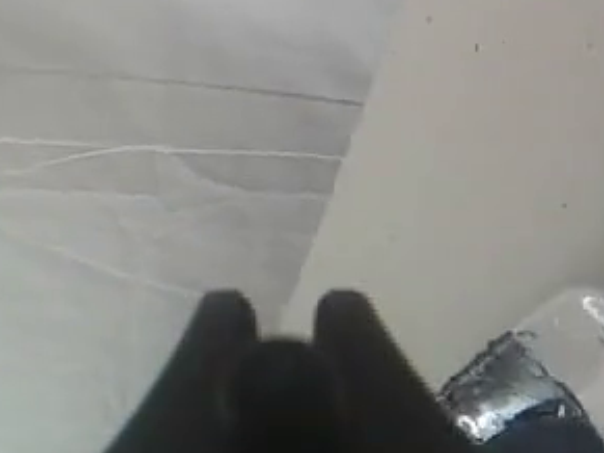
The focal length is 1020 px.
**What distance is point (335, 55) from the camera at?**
538 mm

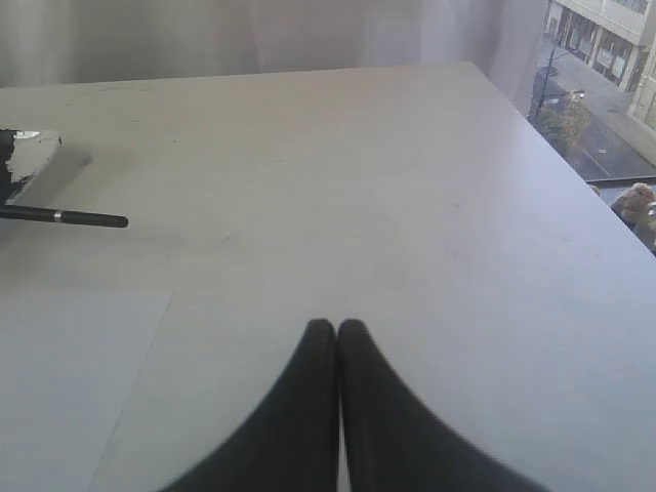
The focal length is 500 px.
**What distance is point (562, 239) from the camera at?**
401 mm

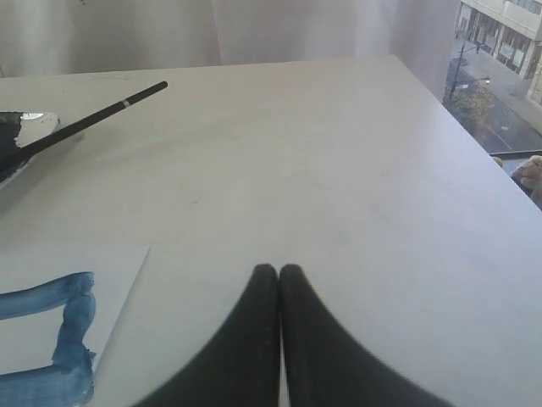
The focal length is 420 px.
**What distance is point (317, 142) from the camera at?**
502 mm

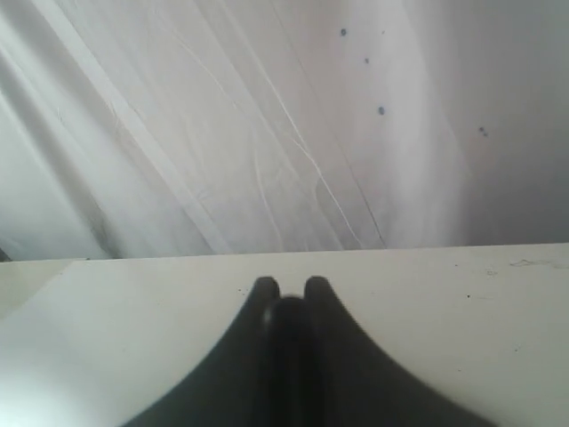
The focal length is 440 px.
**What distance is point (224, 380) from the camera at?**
72 mm

